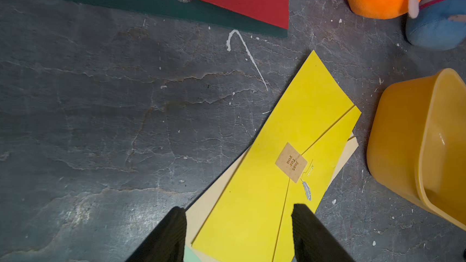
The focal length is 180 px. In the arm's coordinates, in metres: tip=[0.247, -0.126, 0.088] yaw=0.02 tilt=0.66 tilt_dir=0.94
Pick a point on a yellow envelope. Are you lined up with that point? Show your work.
Yellow envelope: at (245, 232)
Where the gripper would land if it went straight down: (202, 177)
Error right in the image ≈ 0.044 m
Error up in the image ≈ -0.055 m
Image right, in the arm's axes = (cos(yaw), sin(yaw)) = (cos(0.02), sin(0.02)) = (1.000, 0.020)
Image up, in the arm's axes = (-sin(yaw), cos(yaw)) = (-0.020, 1.000)
Move = error right · image right + error up · image up = 0.044 · (1.000, 0.020) + (-0.055) · (-0.020, 1.000) = (0.045, -0.054) m
New position = tip + move = (0.247, -0.126) + (0.045, -0.054) = (0.292, -0.180) m
Length of the move = √(0.045² + (-0.054)²) = 0.070 m
Lined up (within 0.02 m)? 0.070 ≥ 0.02, so no
